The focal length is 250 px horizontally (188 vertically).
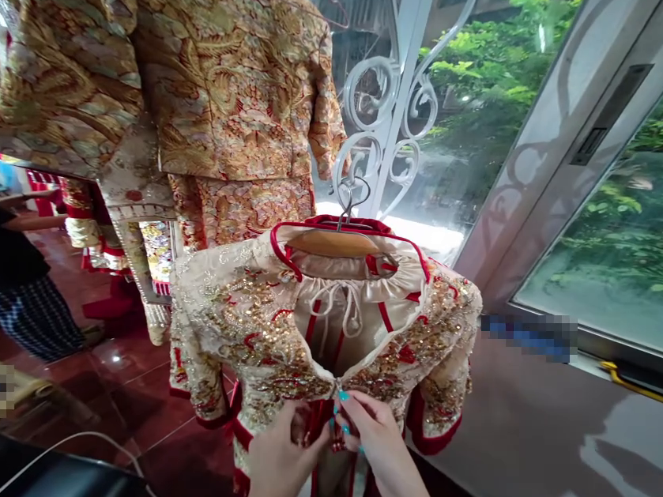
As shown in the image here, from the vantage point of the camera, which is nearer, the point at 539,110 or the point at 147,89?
the point at 147,89

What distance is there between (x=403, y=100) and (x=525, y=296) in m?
0.639

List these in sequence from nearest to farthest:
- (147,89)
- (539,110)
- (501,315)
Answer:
(147,89) < (539,110) < (501,315)

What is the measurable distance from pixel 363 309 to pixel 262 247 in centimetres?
19.1

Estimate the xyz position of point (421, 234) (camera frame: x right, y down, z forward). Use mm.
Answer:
(476, -100, 1334)

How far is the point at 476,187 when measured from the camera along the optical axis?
1.923ft

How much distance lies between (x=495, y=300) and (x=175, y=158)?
836 mm

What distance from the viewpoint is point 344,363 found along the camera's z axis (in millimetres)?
420

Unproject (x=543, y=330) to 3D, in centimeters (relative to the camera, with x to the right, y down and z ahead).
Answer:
(49.5, 25.5, 60.4)

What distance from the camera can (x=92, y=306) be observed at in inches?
73.36

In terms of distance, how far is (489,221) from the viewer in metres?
0.583

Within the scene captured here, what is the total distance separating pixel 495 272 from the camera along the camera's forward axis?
628mm

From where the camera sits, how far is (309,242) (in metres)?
0.335

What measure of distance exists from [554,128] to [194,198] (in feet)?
2.254

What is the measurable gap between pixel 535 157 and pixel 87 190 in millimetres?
967

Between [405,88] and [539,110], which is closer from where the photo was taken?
[405,88]

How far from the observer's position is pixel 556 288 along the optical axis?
1.908 ft

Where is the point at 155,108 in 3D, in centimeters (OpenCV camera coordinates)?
(-28.9, -30.4, 40.0)

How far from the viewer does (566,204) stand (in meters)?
0.486

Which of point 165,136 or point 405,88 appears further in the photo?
point 165,136

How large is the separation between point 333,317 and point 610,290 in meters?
0.591

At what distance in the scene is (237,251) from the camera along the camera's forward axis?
1.043ft

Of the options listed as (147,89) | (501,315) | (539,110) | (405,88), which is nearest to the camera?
(405,88)
